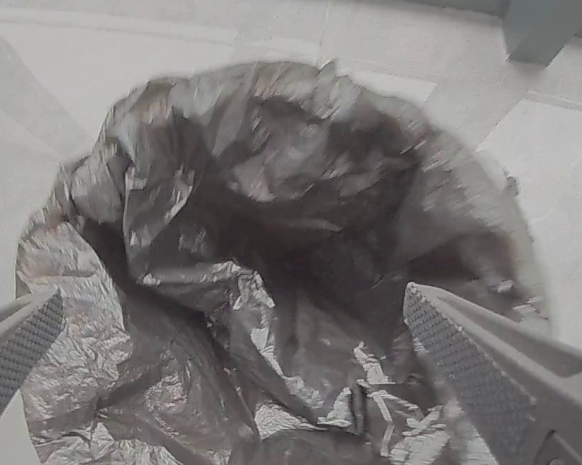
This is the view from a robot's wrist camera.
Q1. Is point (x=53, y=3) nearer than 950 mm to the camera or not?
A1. Yes.

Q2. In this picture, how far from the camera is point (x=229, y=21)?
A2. 456 mm.

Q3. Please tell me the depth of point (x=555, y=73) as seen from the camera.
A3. 440 mm.

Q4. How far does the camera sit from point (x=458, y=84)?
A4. 436 mm.

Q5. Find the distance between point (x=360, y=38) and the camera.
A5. 450 mm.

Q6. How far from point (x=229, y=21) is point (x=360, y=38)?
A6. 189 mm.

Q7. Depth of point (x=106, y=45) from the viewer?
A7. 450 mm.

